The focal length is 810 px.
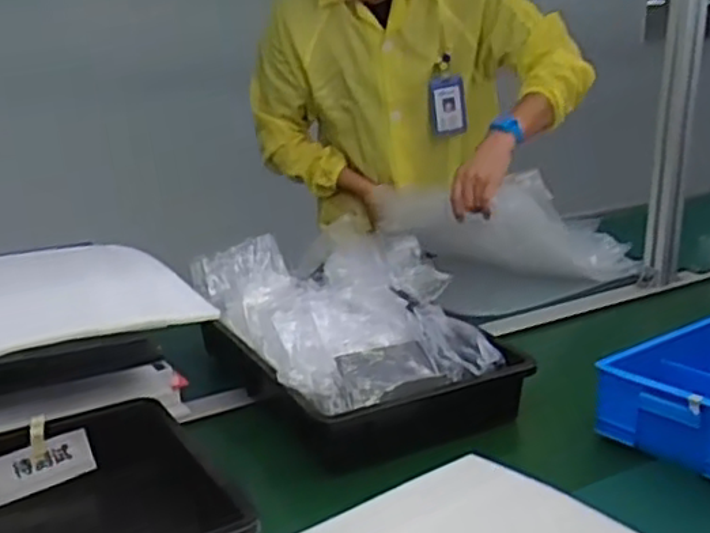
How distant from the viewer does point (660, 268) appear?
1.323 m

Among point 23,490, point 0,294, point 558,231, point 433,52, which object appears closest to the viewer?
point 23,490

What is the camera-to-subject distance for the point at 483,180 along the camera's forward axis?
4.173 ft

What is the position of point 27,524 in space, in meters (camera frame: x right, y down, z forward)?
(-0.328, 0.258, 0.792)

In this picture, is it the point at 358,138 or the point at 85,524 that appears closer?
the point at 85,524

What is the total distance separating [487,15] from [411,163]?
28.7cm

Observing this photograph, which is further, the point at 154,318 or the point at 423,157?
the point at 423,157

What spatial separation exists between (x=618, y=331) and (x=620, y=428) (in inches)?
24.35

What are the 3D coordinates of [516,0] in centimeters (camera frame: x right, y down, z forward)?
(26.7, -43.8, 138.5)

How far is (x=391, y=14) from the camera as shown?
145.0 centimetres

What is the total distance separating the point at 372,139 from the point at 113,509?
2.916 feet

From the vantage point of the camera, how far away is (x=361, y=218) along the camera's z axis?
61.41 inches

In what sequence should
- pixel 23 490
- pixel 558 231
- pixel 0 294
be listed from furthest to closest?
1. pixel 558 231
2. pixel 0 294
3. pixel 23 490

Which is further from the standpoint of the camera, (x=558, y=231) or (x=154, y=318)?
(x=558, y=231)

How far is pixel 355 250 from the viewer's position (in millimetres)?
1147

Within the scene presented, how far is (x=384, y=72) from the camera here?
146.7 centimetres

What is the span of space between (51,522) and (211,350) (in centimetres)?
35.0

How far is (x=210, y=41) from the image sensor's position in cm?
157.6

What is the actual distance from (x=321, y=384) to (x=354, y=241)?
35.1cm

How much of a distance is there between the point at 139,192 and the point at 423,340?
106.2cm

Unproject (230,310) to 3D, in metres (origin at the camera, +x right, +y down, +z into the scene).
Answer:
(-0.151, 0.054, 0.984)

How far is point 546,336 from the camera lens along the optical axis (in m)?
1.496

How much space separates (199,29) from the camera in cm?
157.4
